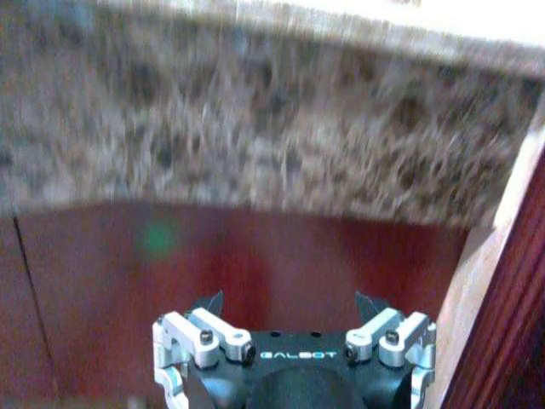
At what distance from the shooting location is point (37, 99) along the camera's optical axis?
1.029 ft

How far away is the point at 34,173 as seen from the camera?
0.340 m

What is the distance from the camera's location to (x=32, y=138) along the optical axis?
327mm

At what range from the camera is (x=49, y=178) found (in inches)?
13.60

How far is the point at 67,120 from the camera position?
1.071 feet

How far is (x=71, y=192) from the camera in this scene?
35.8cm

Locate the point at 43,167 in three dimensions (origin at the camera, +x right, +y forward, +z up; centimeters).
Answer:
(-28.6, 33.9, 4.0)

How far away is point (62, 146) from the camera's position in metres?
0.335

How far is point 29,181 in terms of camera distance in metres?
0.344

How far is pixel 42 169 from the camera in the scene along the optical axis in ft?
1.116

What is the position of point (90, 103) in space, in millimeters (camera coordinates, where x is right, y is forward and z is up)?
(-218, 324, 94)
